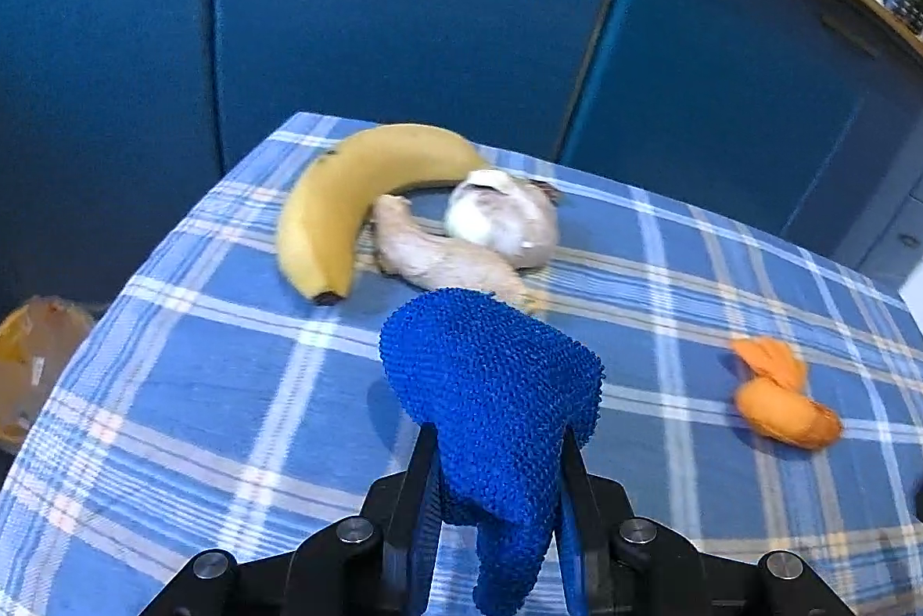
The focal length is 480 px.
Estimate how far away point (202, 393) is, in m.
0.153
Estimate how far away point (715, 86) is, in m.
0.498
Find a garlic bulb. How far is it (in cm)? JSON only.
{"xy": [497, 210], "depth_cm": 21.6}
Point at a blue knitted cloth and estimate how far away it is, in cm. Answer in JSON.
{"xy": [475, 369], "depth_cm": 10.8}
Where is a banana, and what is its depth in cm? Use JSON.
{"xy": [332, 196], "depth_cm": 19.9}
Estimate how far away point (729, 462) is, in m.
0.184
